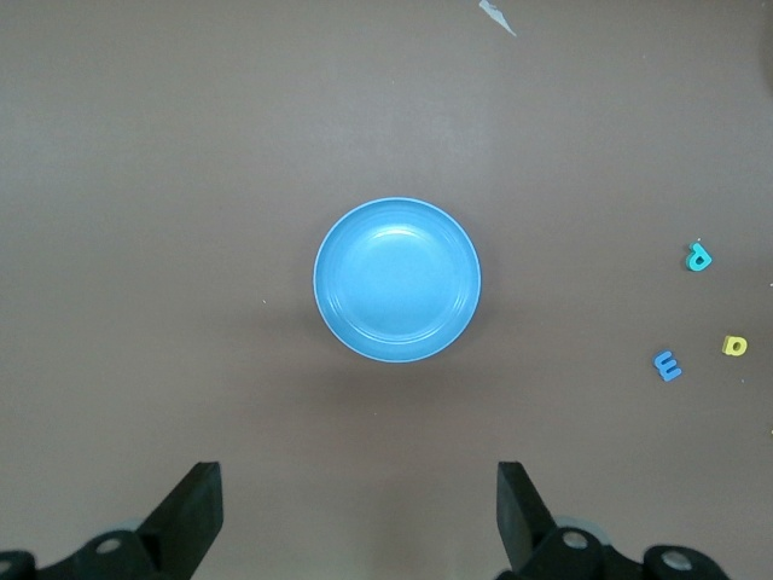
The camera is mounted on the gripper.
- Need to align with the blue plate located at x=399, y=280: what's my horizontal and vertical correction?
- Adjust 20 millimetres to the right and 44 millimetres up.
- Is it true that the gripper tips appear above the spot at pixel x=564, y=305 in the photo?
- No.
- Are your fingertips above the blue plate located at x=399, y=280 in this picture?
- No.
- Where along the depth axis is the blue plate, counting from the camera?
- 570 millimetres from the camera.
